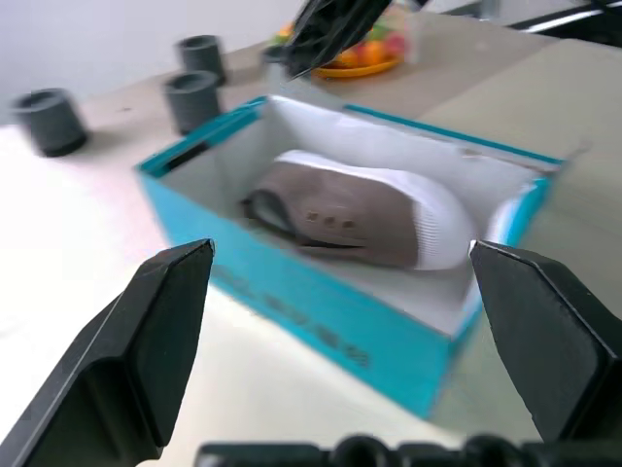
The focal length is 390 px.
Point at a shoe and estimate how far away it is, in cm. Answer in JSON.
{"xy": [376, 216], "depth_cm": 24.1}
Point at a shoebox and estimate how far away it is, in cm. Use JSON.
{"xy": [392, 325], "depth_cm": 16.1}
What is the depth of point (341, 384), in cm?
21.1
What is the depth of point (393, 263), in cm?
25.5
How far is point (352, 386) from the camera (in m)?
0.21
